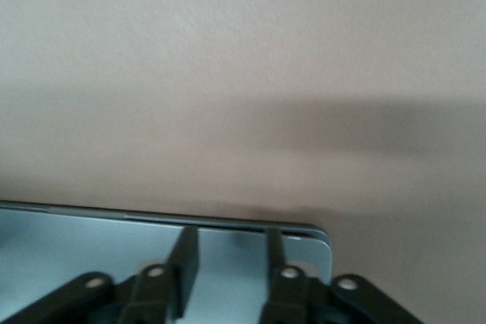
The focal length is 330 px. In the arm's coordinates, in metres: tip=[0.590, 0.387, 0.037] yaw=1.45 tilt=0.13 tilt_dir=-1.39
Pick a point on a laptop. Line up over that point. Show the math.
Laptop: pixel (55, 249)
Going straight down, the gripper lands at: (245, 212)
Offset right in the image ≈ -0.125 m
Offset up in the image ≈ -0.027 m
Image right, in the arm's axes = (cos(yaw), sin(yaw)) = (cos(1.45), sin(1.45)) = (0.121, 0.993)
Image up, in the arm's axes = (-sin(yaw), cos(yaw)) = (-0.993, 0.121)
Move = offset right × image right + offset up × image up = -0.125 × (0.121, 0.993) + (-0.027) × (-0.993, 0.121) = (0.012, -0.127) m
Goal = tip + move = (0.590, 0.387) + (0.012, -0.127) = (0.602, 0.260) m
Length of the move = √(0.012² + (-0.127)²) = 0.128 m
Lined up before moving (within 0.02 m)? 0.128 ≥ 0.02, so no
